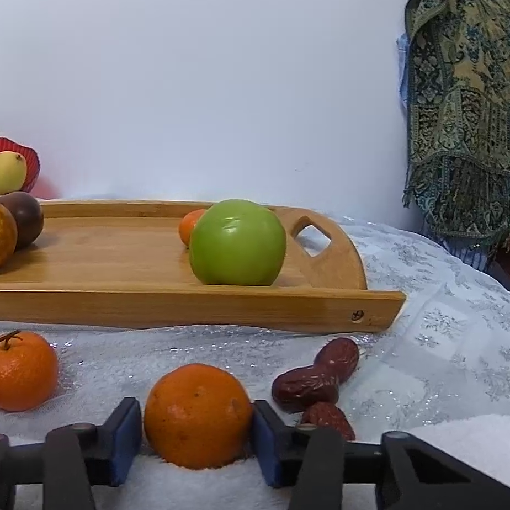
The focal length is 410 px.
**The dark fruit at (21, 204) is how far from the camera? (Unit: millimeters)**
~319 mm

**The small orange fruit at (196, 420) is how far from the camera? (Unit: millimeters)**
~121 mm

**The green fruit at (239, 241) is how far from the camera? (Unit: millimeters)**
~227 mm

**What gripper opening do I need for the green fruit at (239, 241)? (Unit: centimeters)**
~5.7 cm

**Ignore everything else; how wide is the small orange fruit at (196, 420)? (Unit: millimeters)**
~33 mm

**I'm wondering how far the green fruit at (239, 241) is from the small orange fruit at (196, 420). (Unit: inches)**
~5.1 in

